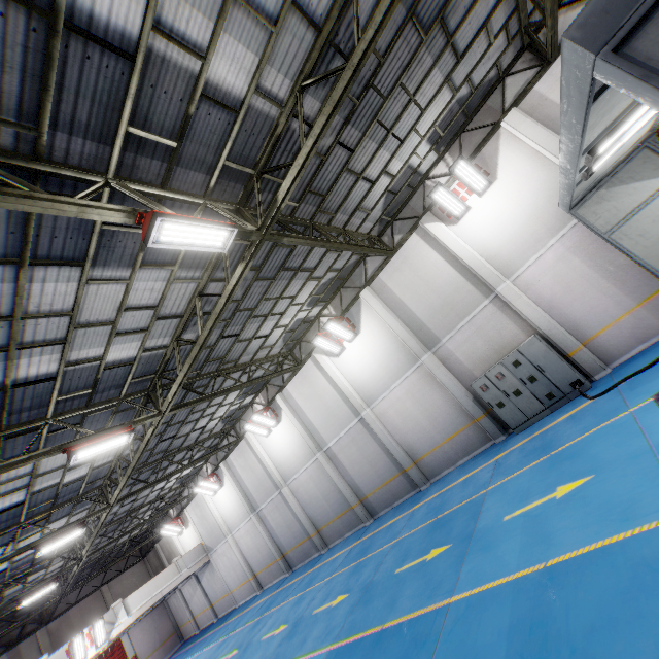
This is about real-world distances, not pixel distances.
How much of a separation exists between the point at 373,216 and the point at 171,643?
3980 cm

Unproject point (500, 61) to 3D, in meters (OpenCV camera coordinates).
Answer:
(5.42, -8.48, 10.42)

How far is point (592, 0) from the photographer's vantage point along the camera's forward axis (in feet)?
8.44

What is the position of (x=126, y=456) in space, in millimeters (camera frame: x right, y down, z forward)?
(-9041, 5653, 14648)

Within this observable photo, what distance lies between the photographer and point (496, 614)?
16.3 ft

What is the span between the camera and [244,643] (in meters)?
14.0

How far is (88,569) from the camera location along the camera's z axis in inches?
1037

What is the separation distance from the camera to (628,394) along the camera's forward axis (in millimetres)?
7980

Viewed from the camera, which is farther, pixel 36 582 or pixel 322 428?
pixel 36 582

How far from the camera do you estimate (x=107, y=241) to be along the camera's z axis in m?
6.61

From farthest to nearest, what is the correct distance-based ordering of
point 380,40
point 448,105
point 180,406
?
1. point 180,406
2. point 448,105
3. point 380,40

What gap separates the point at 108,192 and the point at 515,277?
11.8 metres

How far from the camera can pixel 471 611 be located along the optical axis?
5.44 metres

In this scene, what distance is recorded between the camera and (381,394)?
49.4 feet

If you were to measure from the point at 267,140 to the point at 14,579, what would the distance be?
24653mm

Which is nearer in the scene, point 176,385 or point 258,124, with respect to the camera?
point 258,124

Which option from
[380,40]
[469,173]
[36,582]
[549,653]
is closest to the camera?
[549,653]

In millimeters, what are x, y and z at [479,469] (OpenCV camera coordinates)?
(5137, 4784, 11297)

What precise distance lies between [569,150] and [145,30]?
20.5 feet

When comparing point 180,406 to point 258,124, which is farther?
point 180,406

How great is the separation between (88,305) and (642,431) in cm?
1174

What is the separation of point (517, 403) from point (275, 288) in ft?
30.9

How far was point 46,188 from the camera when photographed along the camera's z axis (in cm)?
529
